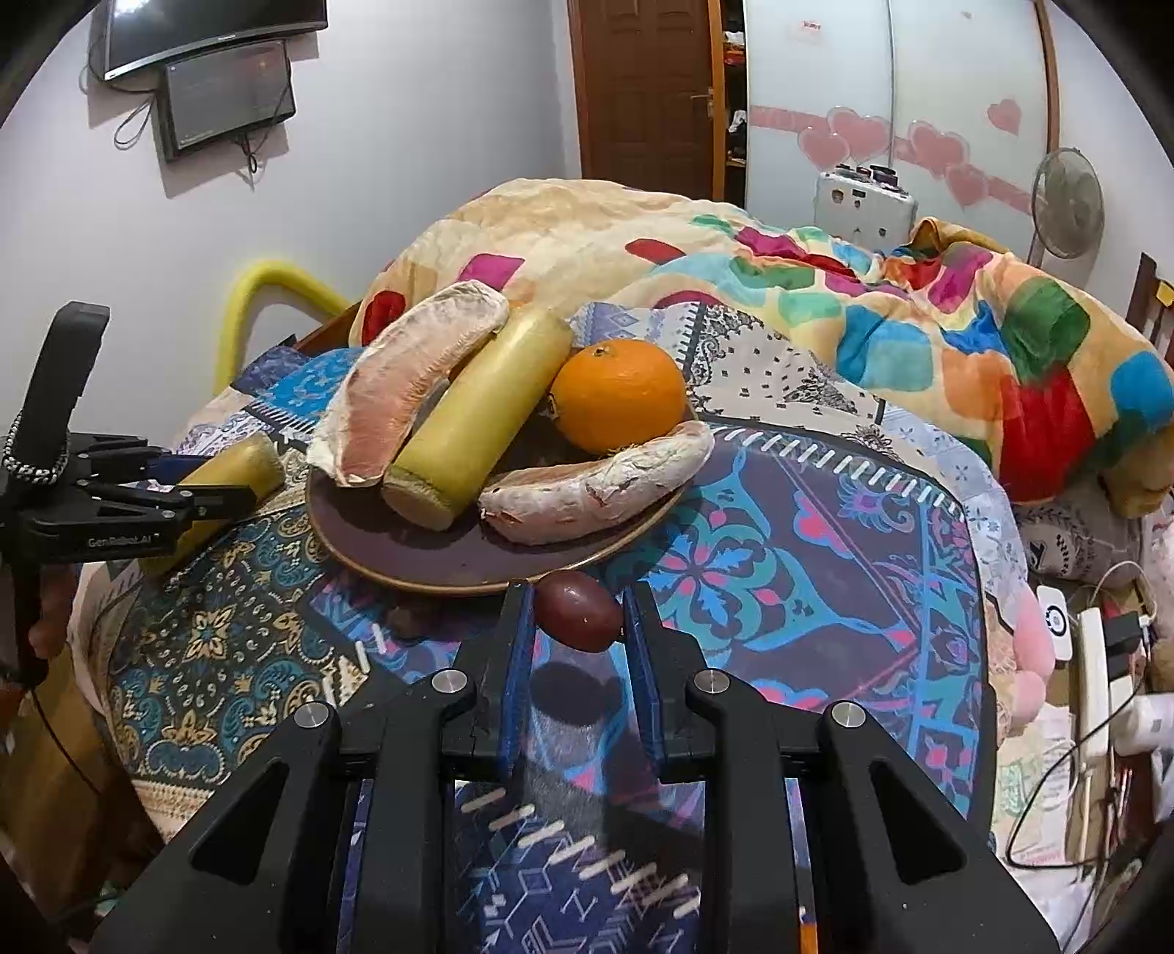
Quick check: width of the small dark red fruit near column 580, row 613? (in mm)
25 mm
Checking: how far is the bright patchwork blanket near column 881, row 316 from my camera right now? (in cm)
42.0 cm
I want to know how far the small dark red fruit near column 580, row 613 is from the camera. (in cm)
11.2 cm
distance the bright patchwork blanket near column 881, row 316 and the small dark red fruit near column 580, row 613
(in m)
0.530 m
